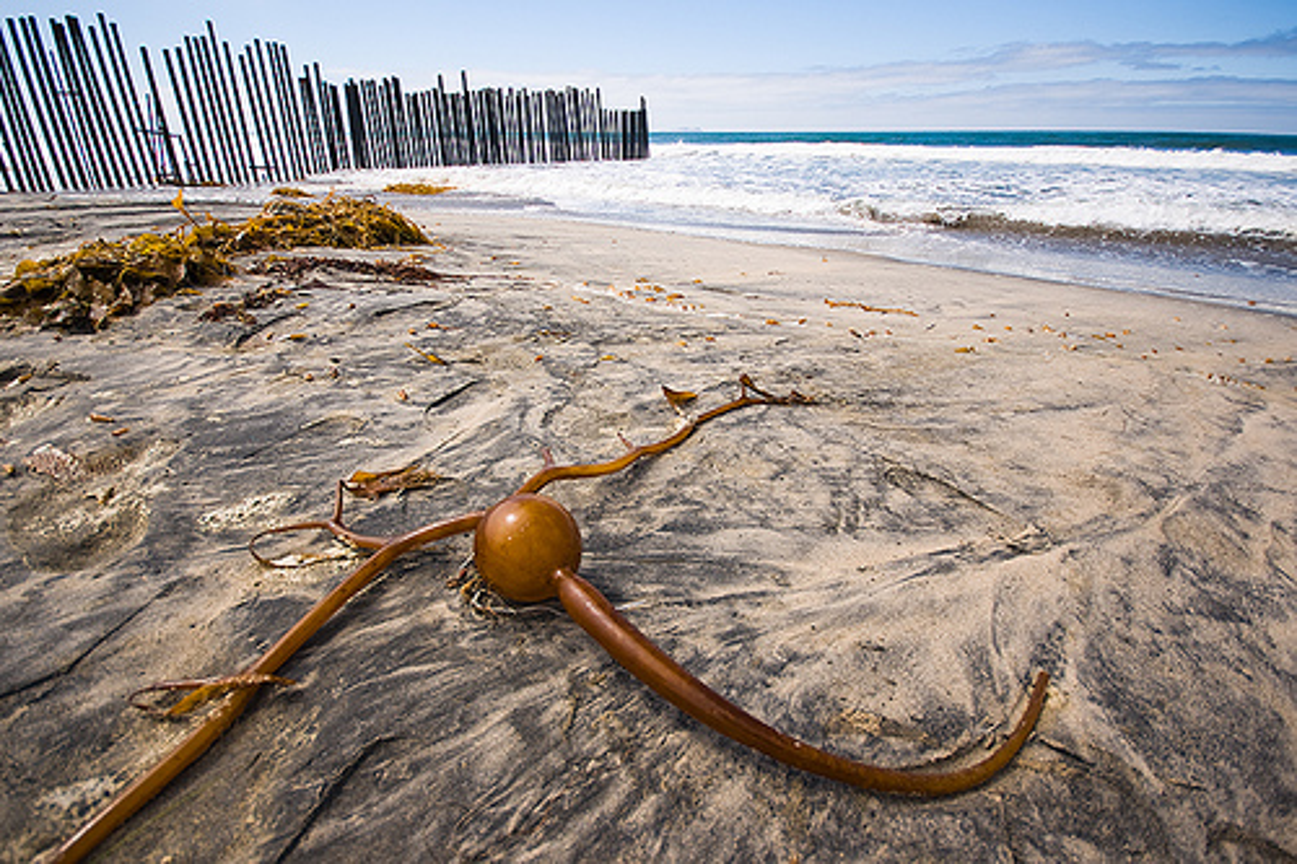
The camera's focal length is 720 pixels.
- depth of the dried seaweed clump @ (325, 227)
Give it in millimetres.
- Somewhere near 2659 mm.
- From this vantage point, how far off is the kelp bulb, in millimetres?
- The kelp bulb sits about 849 mm away.
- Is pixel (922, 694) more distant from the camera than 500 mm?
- Yes
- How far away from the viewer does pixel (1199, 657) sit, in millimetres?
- Maybe 911 mm.
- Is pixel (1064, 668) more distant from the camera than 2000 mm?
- No
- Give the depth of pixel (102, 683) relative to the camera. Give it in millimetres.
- Estimated at 848 mm.
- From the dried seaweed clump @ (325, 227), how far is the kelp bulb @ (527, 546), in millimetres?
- approx 2273 mm
